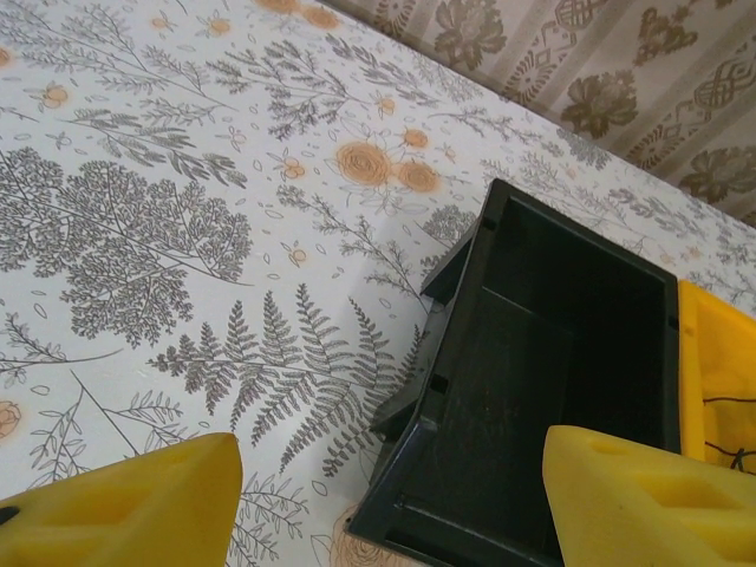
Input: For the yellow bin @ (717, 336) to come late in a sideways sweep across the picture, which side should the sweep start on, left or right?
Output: left
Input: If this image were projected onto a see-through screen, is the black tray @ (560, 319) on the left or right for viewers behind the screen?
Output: left
